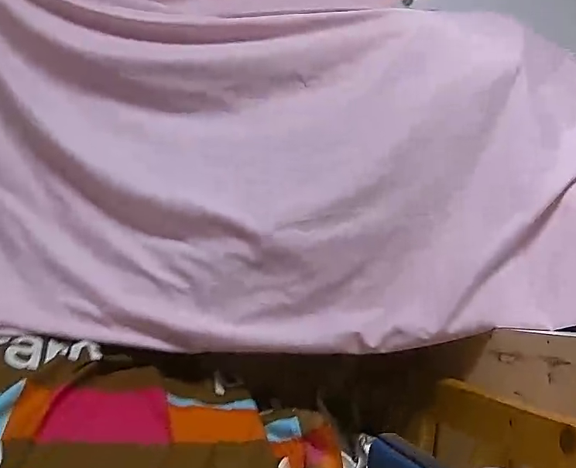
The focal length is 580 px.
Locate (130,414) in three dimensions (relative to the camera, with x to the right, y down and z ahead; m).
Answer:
(-0.174, 0.202, 0.610)

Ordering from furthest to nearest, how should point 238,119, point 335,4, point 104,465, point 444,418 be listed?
1. point 335,4
2. point 238,119
3. point 444,418
4. point 104,465

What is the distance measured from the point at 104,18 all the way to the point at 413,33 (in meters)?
0.480

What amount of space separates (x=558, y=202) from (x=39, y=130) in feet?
2.435

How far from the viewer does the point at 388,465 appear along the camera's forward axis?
0.386 ft

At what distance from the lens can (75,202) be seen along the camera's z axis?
0.791 m

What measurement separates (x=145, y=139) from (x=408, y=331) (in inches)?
17.31

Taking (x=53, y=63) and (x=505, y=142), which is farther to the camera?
(x=53, y=63)

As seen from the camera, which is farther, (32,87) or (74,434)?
(32,87)

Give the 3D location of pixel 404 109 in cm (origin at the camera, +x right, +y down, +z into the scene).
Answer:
(15.4, -16.2, 73.5)

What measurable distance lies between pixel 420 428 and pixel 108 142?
592mm

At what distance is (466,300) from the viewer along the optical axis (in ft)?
2.197

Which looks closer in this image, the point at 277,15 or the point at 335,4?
the point at 277,15

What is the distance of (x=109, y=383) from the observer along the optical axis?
651mm

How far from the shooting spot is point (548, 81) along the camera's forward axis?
0.775 meters

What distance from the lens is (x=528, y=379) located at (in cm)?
56.3

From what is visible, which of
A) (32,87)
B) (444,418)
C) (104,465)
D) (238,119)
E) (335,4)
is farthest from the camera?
(335,4)

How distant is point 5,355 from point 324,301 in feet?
1.334

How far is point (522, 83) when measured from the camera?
29.34 inches

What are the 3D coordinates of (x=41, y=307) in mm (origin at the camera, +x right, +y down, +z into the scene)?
(-329, 95, 723)

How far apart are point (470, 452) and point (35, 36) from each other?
2.948ft

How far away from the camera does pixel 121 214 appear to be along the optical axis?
2.510 ft

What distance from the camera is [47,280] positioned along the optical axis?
2.440ft
